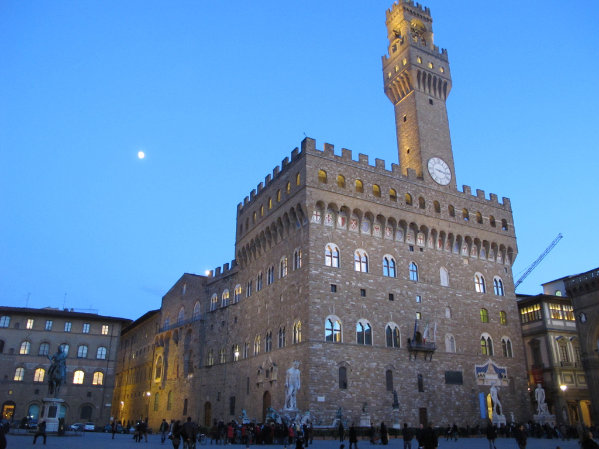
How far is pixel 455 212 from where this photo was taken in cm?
3809

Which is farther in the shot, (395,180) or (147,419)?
(147,419)

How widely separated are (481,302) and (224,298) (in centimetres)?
2093

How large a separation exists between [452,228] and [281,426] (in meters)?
19.6

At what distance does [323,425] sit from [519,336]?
1910 cm

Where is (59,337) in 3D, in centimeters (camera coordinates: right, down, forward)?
(-2468, 1163, 5116)

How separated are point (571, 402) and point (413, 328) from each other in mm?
18968

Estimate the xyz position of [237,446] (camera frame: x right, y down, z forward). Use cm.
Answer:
(-305, 1096, 2458)

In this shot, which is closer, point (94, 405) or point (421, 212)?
point (421, 212)

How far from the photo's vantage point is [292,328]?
103 ft

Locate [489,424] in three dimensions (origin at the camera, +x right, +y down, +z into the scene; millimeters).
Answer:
(8254, 8660, 21578)

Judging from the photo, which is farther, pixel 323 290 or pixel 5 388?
pixel 5 388

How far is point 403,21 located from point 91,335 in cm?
4397

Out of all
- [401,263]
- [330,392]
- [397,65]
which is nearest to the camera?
[330,392]

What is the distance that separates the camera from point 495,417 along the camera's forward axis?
33750mm

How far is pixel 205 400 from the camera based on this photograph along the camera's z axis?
40.8 meters

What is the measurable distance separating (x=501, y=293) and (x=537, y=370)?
9.63 m

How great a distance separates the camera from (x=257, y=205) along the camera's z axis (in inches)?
1571

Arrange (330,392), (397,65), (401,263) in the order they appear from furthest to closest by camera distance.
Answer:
(397,65)
(401,263)
(330,392)

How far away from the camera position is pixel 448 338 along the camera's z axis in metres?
34.5

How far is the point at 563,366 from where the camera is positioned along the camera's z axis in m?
41.7

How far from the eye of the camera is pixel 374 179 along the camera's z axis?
115 ft

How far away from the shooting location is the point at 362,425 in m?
28.3
